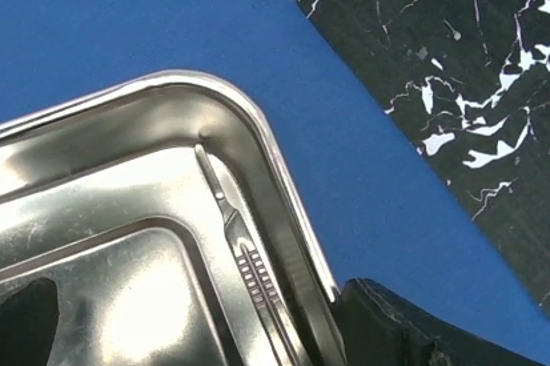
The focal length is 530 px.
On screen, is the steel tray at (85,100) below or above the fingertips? Above
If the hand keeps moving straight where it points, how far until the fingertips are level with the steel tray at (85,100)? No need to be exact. Roughly 0.05 metres
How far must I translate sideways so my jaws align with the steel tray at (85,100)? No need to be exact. Left: 0.03 metres
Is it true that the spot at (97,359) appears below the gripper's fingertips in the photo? Yes
